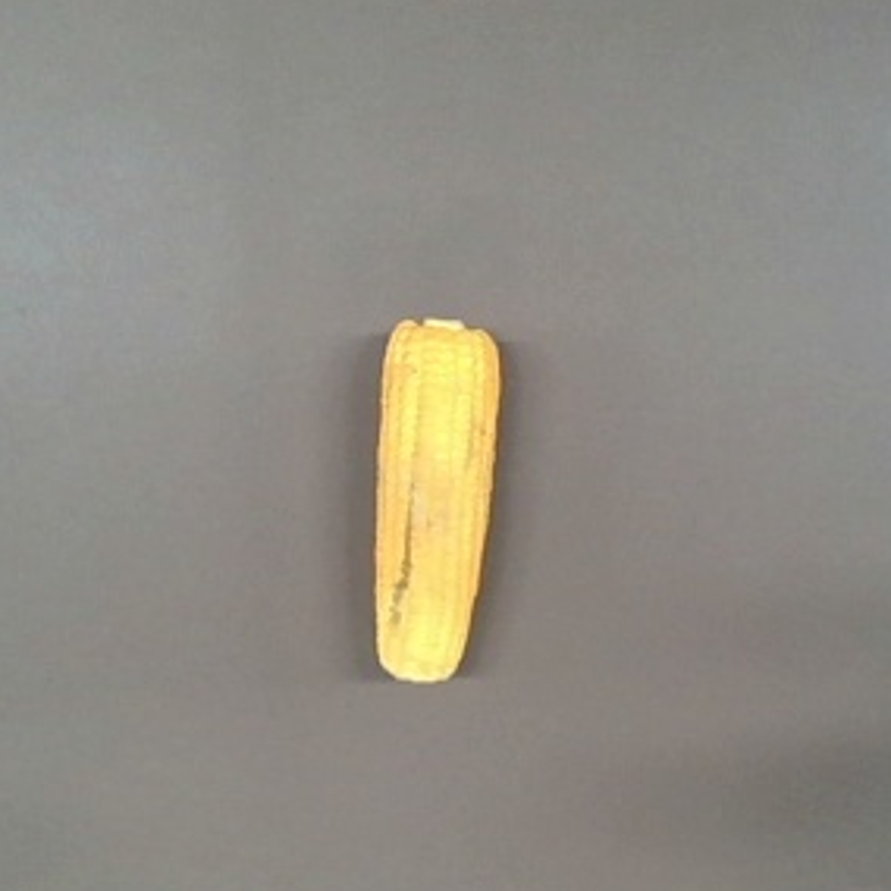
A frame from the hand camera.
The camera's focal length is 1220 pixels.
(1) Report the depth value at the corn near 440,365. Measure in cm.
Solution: Estimated at 49.7 cm.
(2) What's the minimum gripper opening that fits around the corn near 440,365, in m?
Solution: Something like 0.046 m.
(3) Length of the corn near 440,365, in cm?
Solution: About 15.4 cm, I think.
